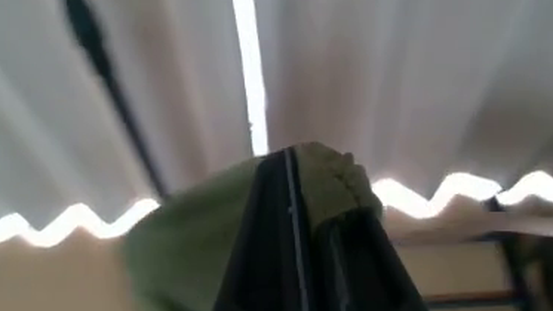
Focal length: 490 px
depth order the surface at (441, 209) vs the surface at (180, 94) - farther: the surface at (441, 209)
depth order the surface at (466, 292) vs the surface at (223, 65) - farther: the surface at (466, 292)
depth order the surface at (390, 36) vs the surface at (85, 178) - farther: the surface at (85, 178)
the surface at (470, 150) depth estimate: 109.3 cm
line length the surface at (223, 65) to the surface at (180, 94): 14.9 cm
